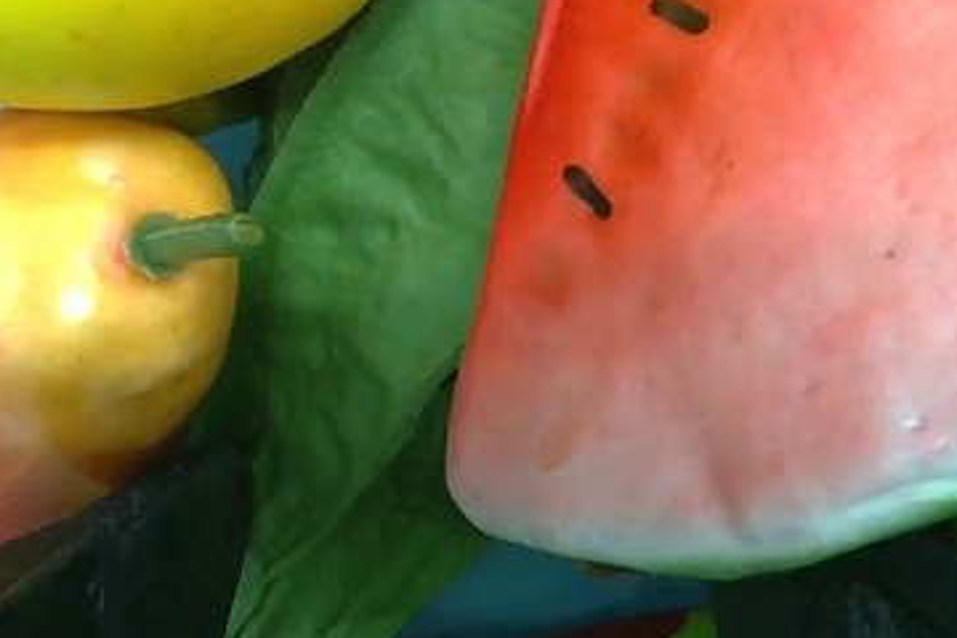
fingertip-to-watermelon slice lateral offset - 3.6 cm to the right
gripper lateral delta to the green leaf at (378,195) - 0.8 cm to the left
